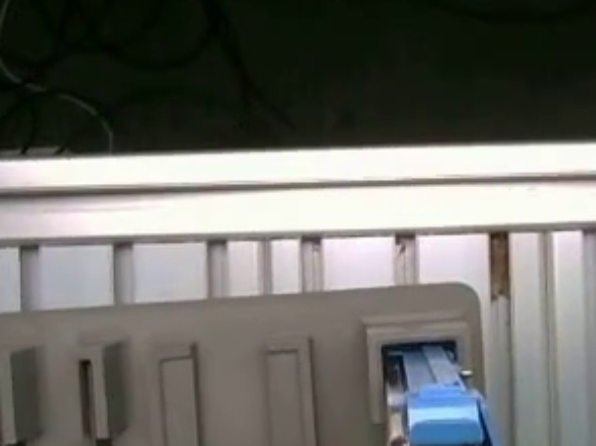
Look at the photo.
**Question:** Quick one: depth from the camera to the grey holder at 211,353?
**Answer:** 335 mm

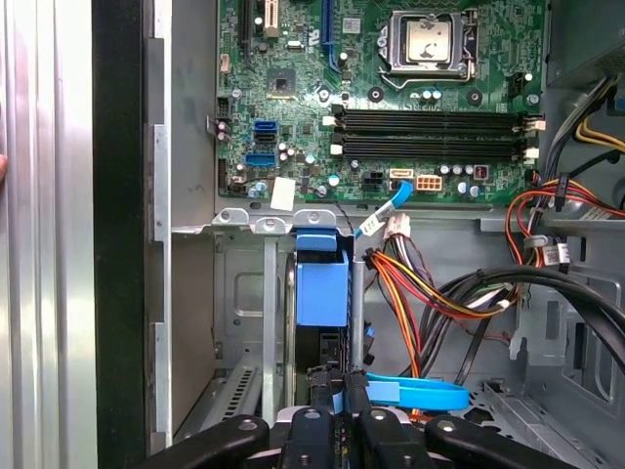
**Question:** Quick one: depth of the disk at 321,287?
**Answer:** 161 mm

